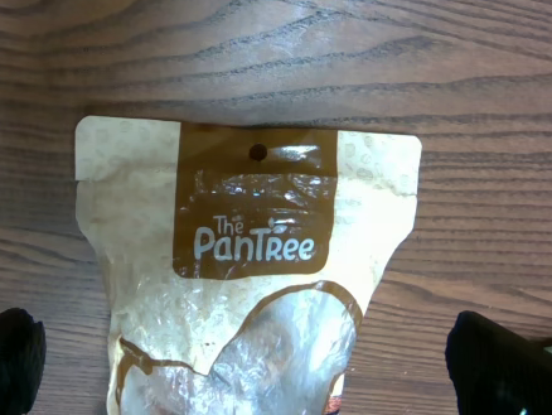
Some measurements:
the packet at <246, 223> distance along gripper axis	7.8 cm
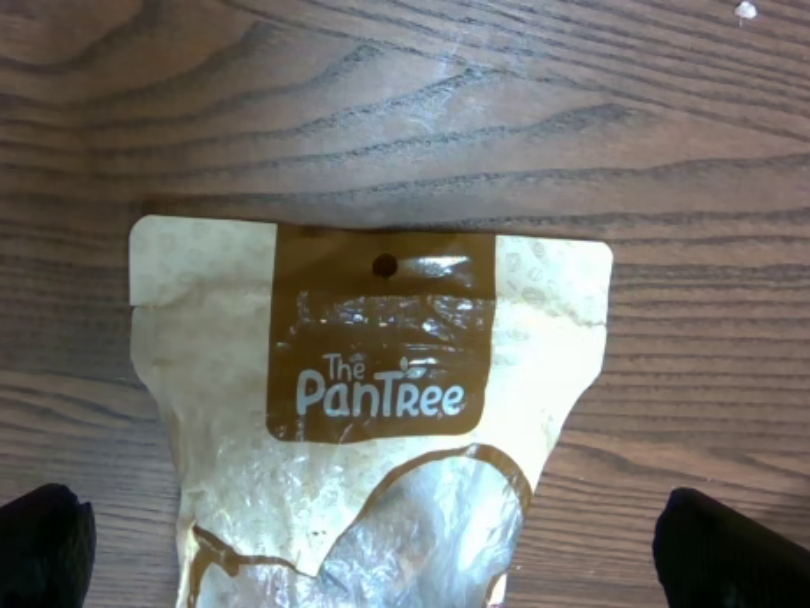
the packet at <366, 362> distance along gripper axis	7.9 cm
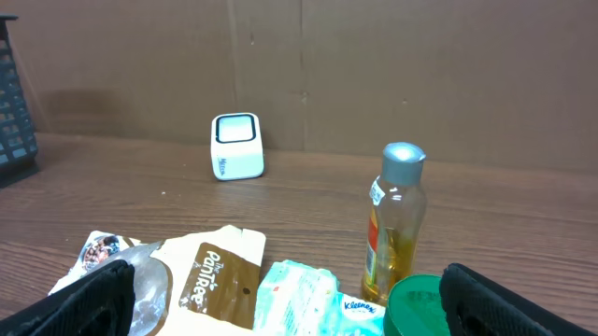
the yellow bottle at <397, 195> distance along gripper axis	13.7 cm
